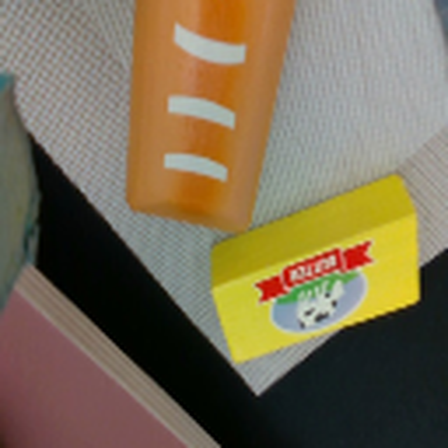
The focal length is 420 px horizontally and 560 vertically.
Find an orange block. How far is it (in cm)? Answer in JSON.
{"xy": [201, 96], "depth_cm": 13.5}
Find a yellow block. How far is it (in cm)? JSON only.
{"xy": [320, 267], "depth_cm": 17.6}
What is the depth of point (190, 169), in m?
0.146
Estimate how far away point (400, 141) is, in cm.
16.6
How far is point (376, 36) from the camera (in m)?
0.150
